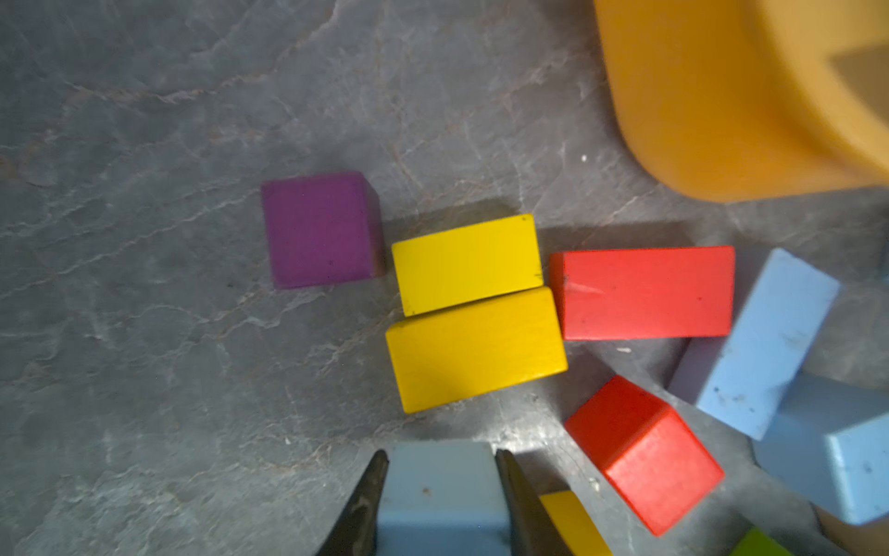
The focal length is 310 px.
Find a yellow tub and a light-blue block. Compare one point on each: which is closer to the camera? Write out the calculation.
Yellow tub: at (751, 85), depth: about 6.2 cm
Light-blue block: at (733, 377), depth: about 10.9 cm
Compare the depths: 6.2 < 10.9
Closer to the camera: yellow tub
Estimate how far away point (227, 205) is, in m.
0.116
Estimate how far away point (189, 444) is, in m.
0.120
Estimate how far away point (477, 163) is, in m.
0.118
